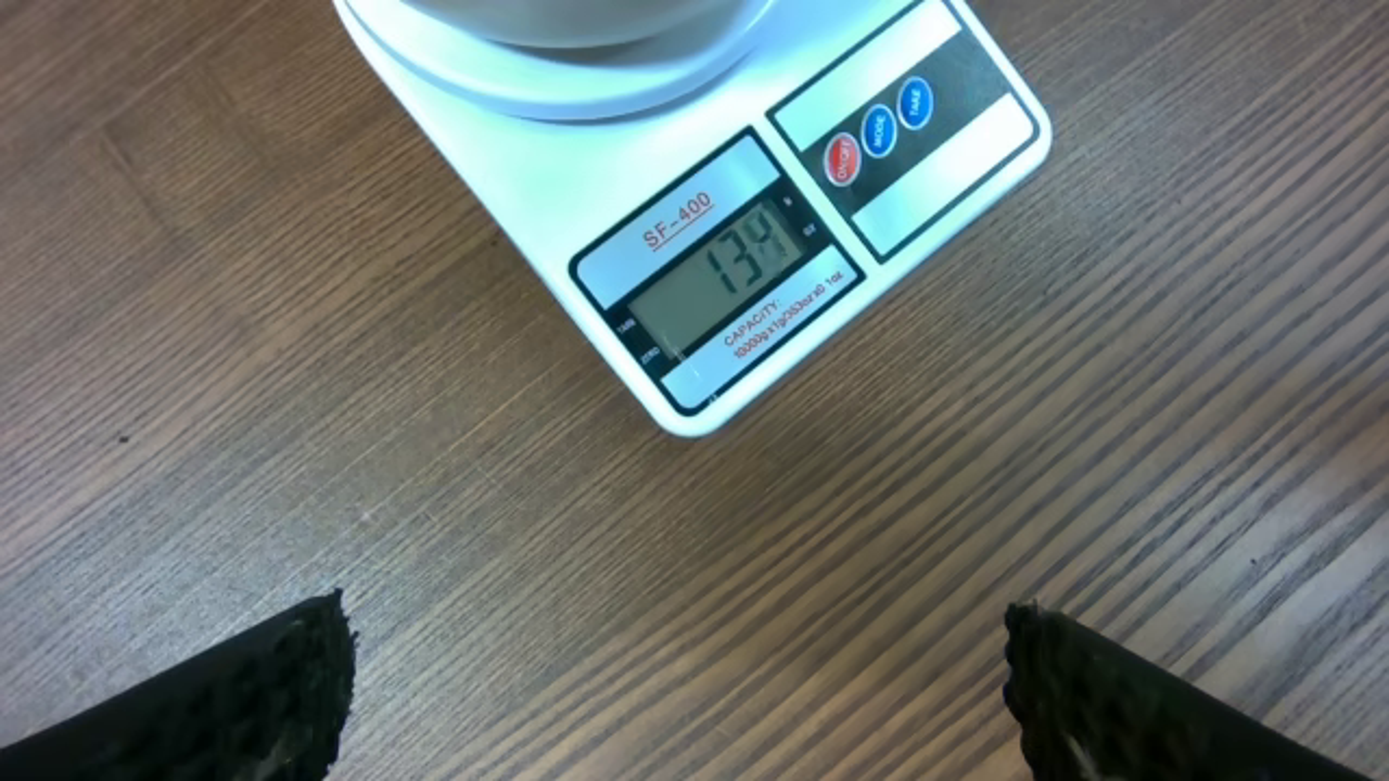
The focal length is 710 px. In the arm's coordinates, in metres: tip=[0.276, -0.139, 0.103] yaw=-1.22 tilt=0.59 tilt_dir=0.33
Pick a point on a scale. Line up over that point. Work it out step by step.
Scale: pixel (725, 170)
Going straight down, the gripper lands at: (688, 556)
Error right in the picture: about 0.009 m
Error up in the picture: about 0.110 m
Picture right, in the arm's axes = (cos(yaw), sin(yaw)) = (cos(-1.22), sin(-1.22)) = (0.344, -0.939)
Picture up, in the arm's axes = (-sin(yaw), cos(yaw)) = (0.939, 0.344)
Move = error right * picture right + error up * picture up = 0.009 * (0.344, -0.939) + 0.110 * (0.939, 0.344) = (0.106, 0.029) m
Goal = tip + move = (0.276, -0.139) + (0.106, 0.029) = (0.382, -0.110) m
Length of the move = sqrt(0.106^2 + 0.029^2) = 0.110 m
Already lined up (within 0.02 m)? 0.110 >= 0.02, so no
